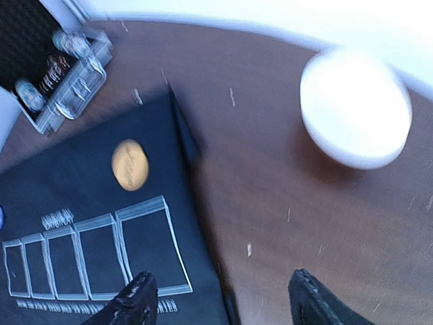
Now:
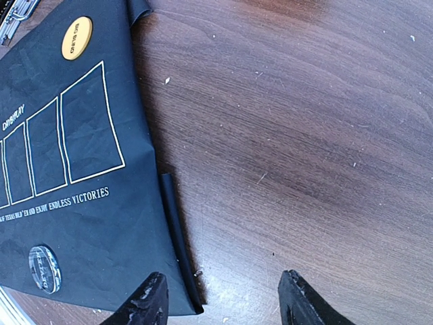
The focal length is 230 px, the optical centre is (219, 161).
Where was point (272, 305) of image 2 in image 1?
out of view
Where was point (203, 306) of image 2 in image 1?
out of view
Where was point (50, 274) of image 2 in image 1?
out of view
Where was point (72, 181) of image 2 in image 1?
hidden
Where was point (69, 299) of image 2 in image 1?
out of view
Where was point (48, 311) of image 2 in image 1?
out of view
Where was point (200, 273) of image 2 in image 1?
out of view
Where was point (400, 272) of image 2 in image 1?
out of view
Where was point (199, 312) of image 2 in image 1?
out of view
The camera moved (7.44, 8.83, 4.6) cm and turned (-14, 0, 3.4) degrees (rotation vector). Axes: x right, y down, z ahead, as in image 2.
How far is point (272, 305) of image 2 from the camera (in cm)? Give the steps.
Same point in image 1: out of view, so can't triangulate
Depth by eye: about 15.5 cm
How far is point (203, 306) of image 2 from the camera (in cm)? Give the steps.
Same point in image 1: out of view, so can't triangulate
Depth by eye: about 16.6 cm
